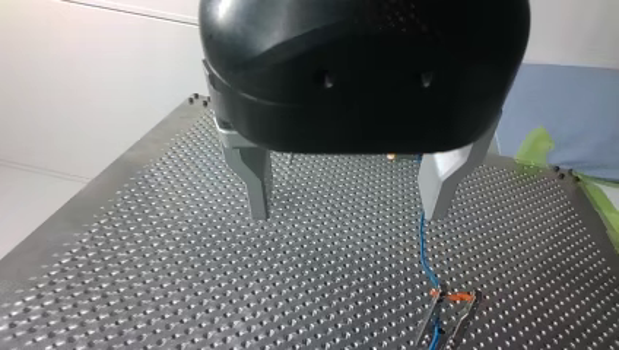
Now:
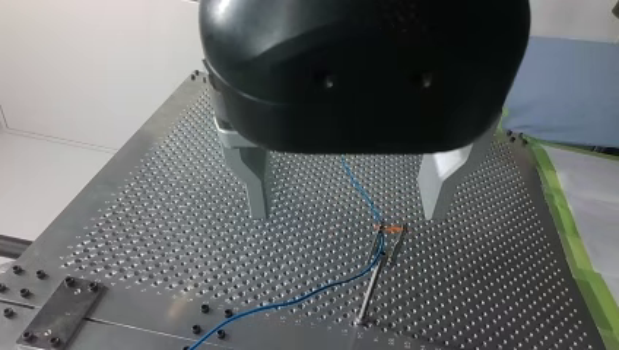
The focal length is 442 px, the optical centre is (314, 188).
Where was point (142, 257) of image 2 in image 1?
[101, 321]
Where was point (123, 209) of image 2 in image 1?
[86, 253]
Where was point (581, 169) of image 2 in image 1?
out of view
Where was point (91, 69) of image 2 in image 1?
[88, 97]
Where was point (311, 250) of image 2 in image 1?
[329, 313]
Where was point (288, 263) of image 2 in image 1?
[298, 332]
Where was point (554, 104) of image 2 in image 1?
[602, 137]
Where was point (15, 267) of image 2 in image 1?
out of view
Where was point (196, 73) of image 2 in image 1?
[195, 96]
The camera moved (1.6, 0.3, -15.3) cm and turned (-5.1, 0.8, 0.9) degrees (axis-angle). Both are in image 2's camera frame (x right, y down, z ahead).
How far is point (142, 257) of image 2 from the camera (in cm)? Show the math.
In image 1: (101, 321)
Lens distortion: small
Corrected for the turn = (101, 321) rotated by (5.1, -0.8, -0.9) degrees = (100, 283)
Shift in x = 100 - 142 = -42 px
Pixels from centre = 100 - 314 = -214 px
Depth = (focal length × move right - pixels from centre × move ahead) / shift = (442 × 1.6 - (-214) × (-15.3)) / (-42) = (707.2 - 3274.2) / (-42) = -2567 / (-42) = 61.1 cm
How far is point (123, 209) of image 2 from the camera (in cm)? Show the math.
In image 1: (86, 253)
Lens distortion: small
Corrected for the turn = (86, 253) rotated by (5.1, -0.8, -0.9) degrees = (81, 217)
Shift in x = 81 - 123 = -42 px
Pixels from centre = 81 - 314 = -233 px
Depth = (focal length × move right - pixels from centre × move ahead) / shift = (442 × 1.6 - (-233) × (-15.3)) / (-42) = (707.2 - 3564.9) / (-42) = -2857.7 / (-42) = 68.0 cm
